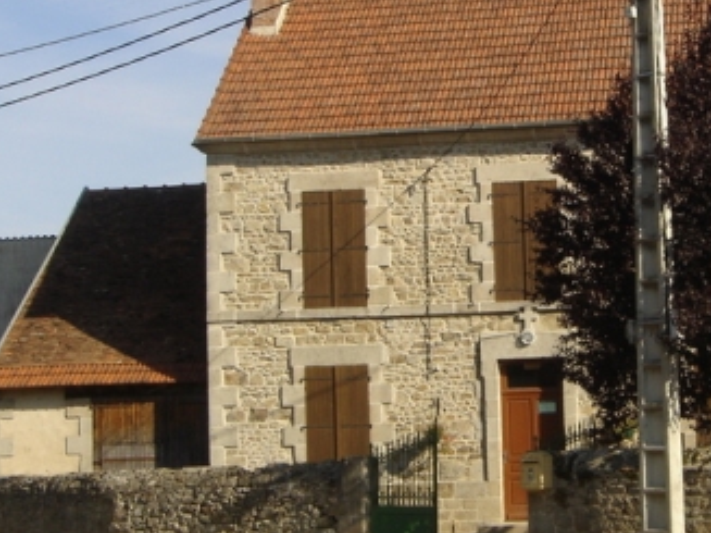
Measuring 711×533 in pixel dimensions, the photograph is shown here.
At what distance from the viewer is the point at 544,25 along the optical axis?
25.5 m

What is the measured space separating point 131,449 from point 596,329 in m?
9.73

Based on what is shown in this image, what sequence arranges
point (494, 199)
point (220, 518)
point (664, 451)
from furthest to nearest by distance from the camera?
point (494, 199), point (220, 518), point (664, 451)

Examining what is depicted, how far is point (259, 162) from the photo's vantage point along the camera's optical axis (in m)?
24.8

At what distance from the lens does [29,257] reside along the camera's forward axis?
3030cm

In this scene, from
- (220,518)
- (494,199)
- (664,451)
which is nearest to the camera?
(664,451)

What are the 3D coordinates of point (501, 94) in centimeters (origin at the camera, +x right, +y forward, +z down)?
(219, 2437, -259)

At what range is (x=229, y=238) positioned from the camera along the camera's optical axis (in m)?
24.8

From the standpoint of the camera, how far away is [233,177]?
24845mm

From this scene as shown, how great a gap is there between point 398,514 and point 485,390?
3.95 meters

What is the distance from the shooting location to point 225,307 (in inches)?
966

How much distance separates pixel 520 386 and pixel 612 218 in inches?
246

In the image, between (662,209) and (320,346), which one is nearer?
(662,209)

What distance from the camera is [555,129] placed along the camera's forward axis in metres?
23.8

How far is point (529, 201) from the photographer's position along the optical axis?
78.2 feet

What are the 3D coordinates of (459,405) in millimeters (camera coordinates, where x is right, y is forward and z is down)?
(1519, 23647, 2028)

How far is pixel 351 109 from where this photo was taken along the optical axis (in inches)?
972

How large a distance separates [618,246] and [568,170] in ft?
3.48

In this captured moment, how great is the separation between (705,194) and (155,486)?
814cm

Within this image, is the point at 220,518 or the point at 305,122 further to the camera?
the point at 305,122

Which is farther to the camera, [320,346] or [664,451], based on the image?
[320,346]

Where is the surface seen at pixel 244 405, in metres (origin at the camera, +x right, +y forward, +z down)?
(-1.63, 24.35, 2.06)

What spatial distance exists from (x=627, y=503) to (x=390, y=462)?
6458mm
